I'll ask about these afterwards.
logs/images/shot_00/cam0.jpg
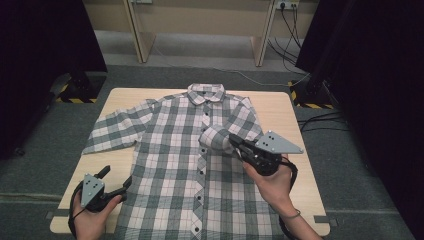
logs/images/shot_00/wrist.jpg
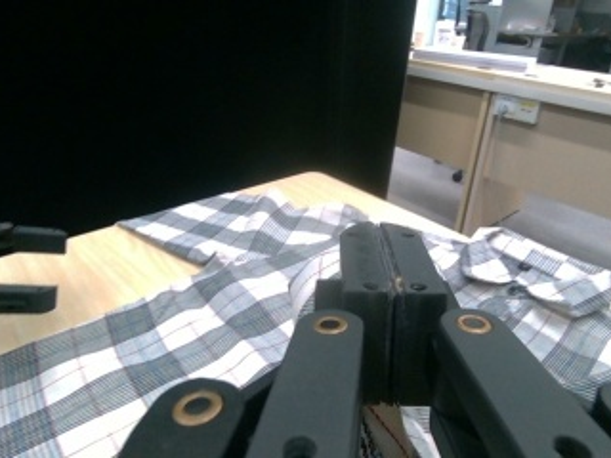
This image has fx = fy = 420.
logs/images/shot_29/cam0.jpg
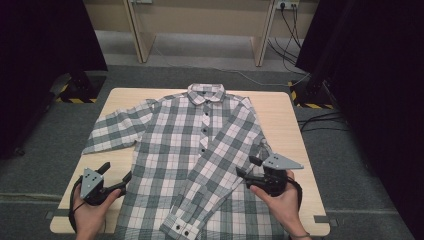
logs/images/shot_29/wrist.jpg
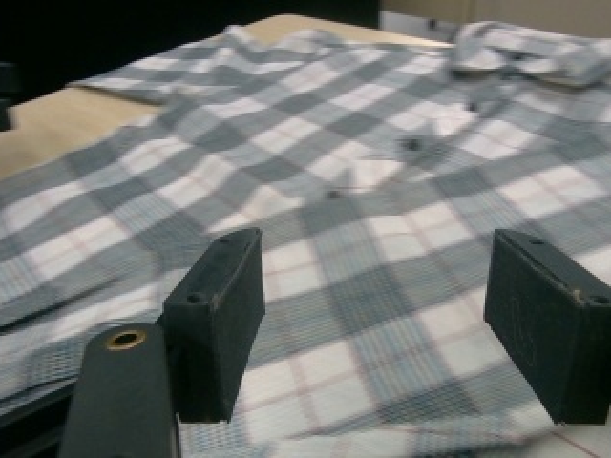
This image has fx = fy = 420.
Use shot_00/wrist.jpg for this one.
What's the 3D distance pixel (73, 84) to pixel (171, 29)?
1 foot
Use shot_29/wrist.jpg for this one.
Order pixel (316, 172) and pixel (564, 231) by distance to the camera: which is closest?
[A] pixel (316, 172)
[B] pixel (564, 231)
B
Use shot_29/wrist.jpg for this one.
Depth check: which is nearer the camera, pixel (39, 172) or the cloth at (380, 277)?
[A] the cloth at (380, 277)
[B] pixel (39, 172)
A
